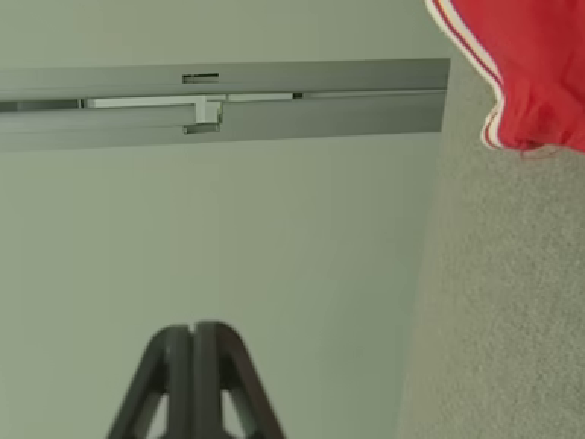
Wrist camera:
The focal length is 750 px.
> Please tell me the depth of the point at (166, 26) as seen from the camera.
around 535 mm
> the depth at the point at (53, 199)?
around 544 mm
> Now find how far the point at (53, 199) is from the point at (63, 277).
around 59 mm
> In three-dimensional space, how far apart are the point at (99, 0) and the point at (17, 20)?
around 58 mm
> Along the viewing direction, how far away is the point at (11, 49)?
around 511 mm
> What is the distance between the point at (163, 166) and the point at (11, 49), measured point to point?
around 141 mm
